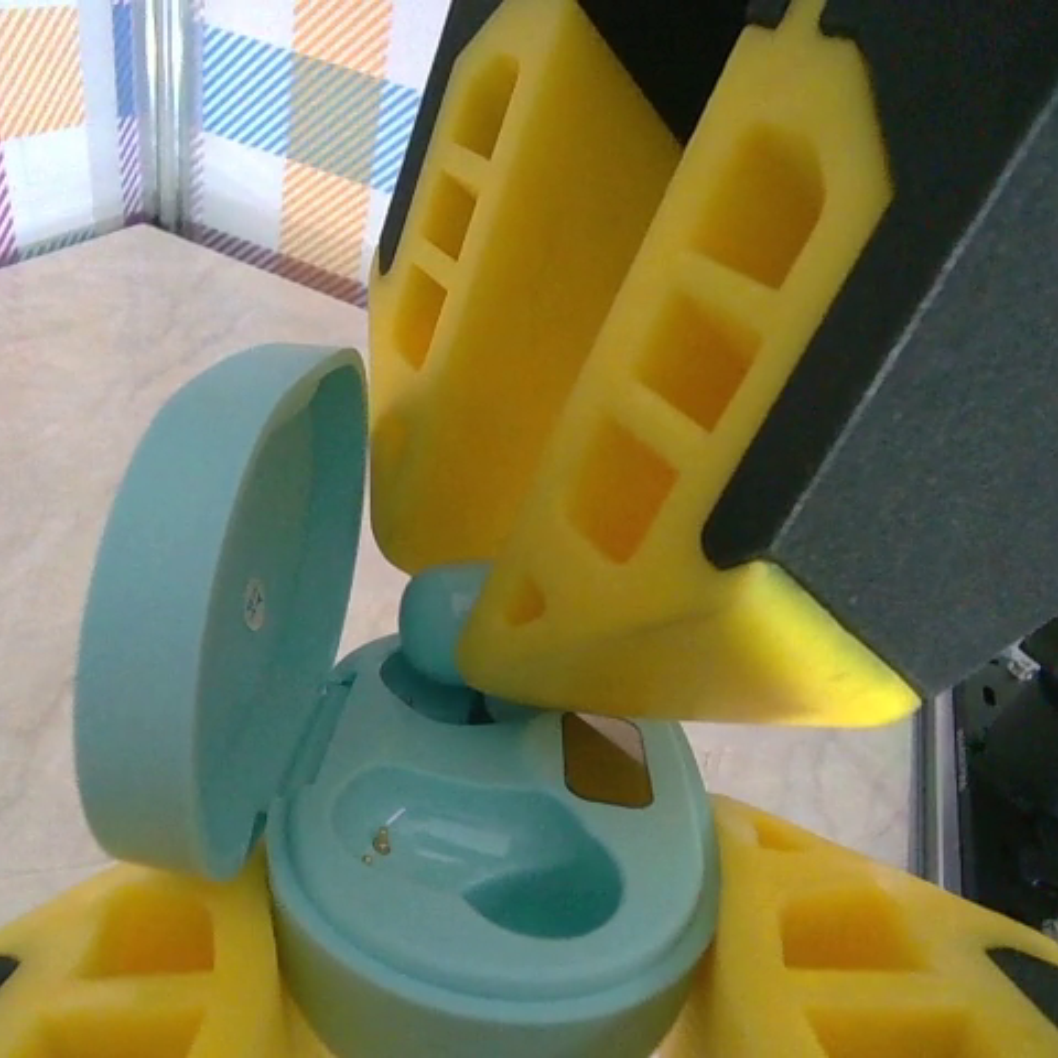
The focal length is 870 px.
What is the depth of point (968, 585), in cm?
6.5
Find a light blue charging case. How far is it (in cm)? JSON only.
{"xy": [358, 759], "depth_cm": 7.9}
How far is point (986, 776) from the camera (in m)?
0.429
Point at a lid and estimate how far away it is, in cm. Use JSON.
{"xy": [181, 748], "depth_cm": 5.6}
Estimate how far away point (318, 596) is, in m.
0.099
